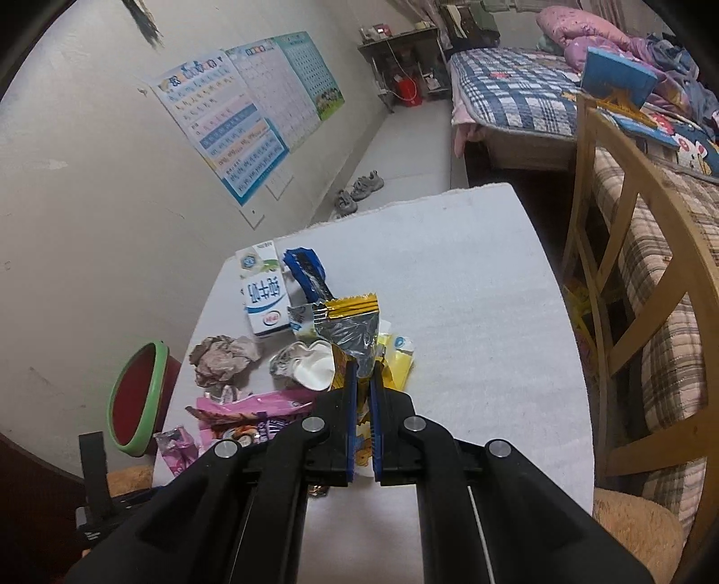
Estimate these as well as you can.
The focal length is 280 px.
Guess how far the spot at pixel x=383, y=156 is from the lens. 153.2 centimetres
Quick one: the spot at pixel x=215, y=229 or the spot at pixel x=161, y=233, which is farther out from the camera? The spot at pixel x=215, y=229
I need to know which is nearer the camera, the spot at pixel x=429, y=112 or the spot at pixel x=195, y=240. The spot at pixel x=195, y=240
